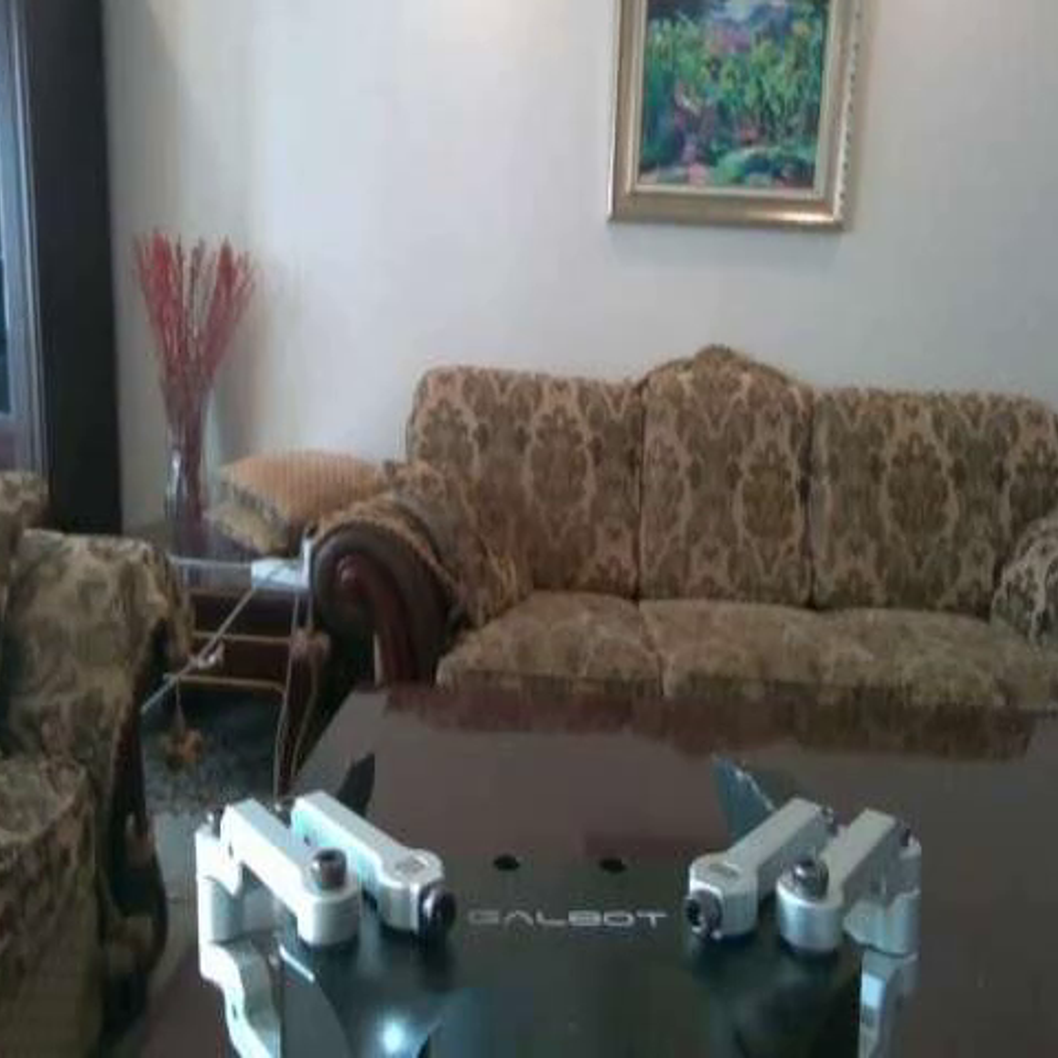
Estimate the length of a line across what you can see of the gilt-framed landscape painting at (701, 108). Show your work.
Physical size ~ 78.4 cm
Endpoints: (616, 106), (850, 114)
Size in pixels = sqrt((850 - 616)**2 + (114 - 106)**2) = 234 px
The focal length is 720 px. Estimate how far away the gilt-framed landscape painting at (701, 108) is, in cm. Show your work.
Distance = focal length * physical size / size in pixels = 720 * 78.4 / 234 = 241.2 cm
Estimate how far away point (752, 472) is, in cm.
225.6
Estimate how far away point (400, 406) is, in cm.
260.8
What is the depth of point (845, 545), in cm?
220.7
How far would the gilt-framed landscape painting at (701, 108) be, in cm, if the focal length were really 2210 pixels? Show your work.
Distance = focal length * physical size / size in pixels = 2210 * 78.4 / 234 = 740.4 cm
